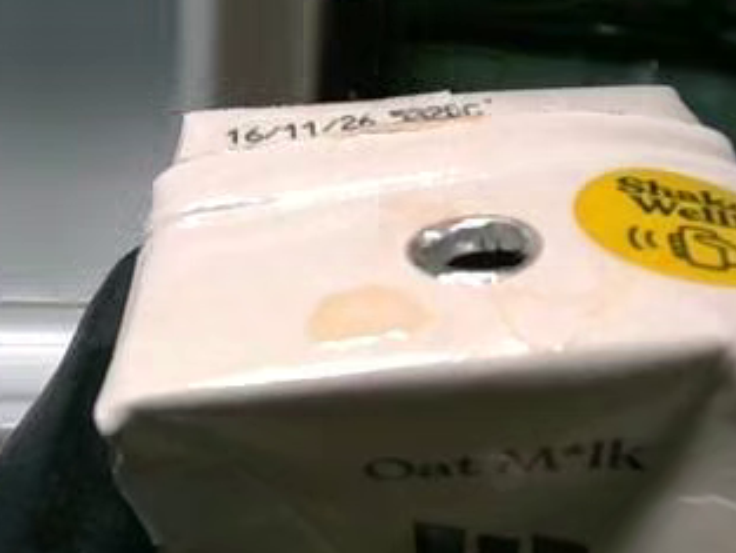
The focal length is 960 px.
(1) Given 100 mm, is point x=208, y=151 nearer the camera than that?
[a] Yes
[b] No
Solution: a
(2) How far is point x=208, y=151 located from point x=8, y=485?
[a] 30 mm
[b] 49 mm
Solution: a
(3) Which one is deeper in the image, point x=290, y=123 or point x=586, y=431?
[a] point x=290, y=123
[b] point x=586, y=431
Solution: a
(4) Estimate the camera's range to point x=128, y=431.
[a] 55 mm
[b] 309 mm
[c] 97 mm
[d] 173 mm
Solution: a
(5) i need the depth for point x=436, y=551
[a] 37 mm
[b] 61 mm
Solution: b
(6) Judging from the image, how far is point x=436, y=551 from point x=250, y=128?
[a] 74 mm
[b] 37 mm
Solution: b
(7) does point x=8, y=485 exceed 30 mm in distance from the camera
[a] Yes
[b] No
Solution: a
